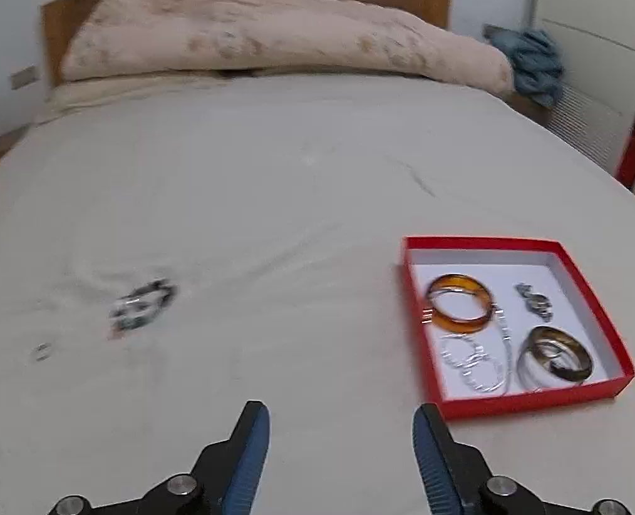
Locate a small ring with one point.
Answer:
(41,353)

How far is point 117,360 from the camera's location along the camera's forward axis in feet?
1.071

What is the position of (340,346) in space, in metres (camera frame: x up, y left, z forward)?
(-0.080, -0.020, 0.341)

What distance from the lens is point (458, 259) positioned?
42.3 centimetres

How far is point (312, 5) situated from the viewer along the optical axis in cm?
127.2

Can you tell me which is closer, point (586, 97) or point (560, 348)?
point (560, 348)

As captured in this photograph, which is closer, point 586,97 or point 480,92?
point 480,92

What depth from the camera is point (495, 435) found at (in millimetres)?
263

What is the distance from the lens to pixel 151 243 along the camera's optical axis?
0.472m

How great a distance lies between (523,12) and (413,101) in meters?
1.279

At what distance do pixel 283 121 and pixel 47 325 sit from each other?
637 mm

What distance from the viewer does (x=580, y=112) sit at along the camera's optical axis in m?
1.343

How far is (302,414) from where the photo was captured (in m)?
0.287

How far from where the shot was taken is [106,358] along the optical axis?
12.91 inches

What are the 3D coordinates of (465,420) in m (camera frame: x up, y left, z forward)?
(-0.130, -0.120, 0.276)

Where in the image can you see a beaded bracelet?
(144, 304)

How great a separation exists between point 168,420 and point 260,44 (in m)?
1.181

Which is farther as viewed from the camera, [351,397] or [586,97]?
[586,97]

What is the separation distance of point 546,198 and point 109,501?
0.730m
